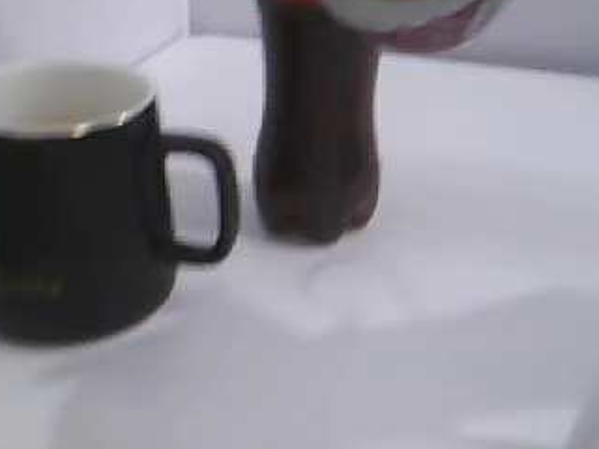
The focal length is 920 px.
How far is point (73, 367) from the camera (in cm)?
34.8
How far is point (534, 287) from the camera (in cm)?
39.8
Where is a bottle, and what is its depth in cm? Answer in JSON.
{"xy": [315, 156], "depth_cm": 40.9}
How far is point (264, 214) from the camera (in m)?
0.433
